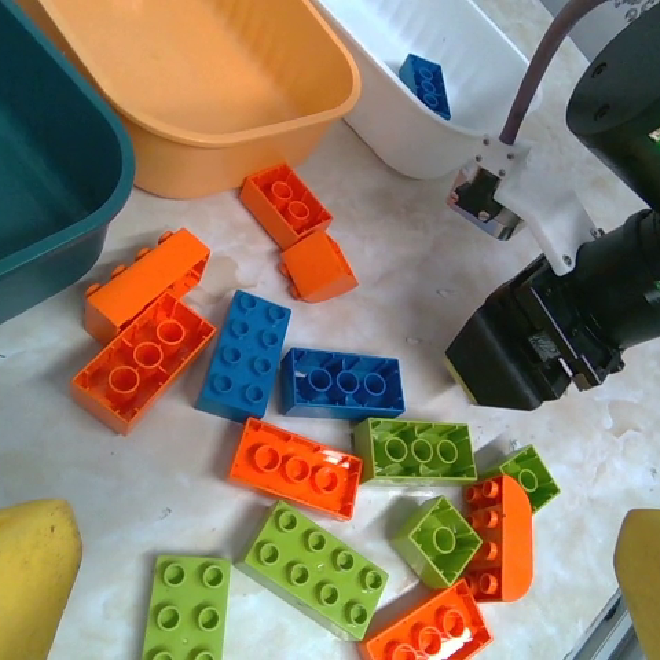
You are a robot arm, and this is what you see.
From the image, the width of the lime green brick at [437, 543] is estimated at 36 mm.
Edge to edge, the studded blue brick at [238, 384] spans 32 mm.
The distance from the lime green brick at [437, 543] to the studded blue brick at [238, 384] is 131 mm.
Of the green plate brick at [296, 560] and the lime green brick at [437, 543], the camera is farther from the lime green brick.
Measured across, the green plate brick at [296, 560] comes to 33 mm.
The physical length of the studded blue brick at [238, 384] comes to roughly 66 mm.
